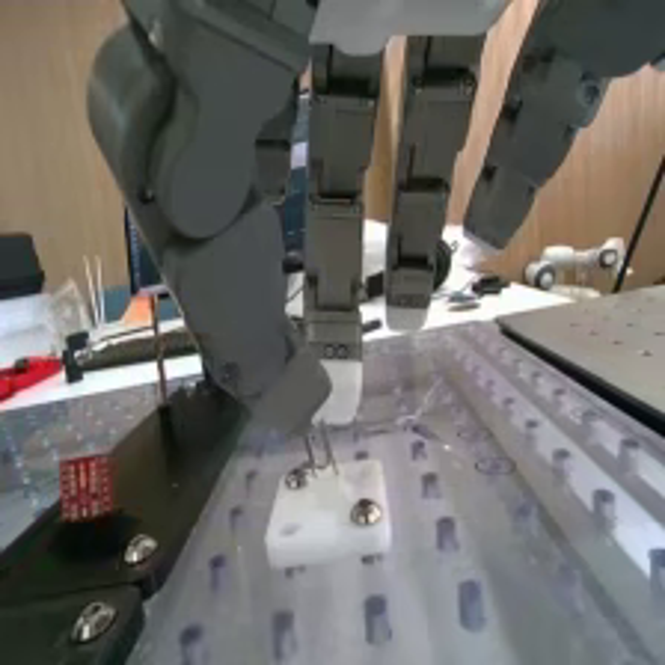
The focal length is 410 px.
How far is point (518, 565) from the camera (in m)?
0.112
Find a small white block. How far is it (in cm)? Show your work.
Pixel: (313, 523)
Endpoints: (268, 523), (386, 504)
Size in pixels = √((386 - 268)² + (523 - 504)²) = 120 px
Physical size ≈ 3.9 cm
Depth = focal length · physical size / size in pixels = 410 · 3.9 / 120 = 13.3 cm
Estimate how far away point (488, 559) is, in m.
0.115
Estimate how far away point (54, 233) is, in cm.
268.3
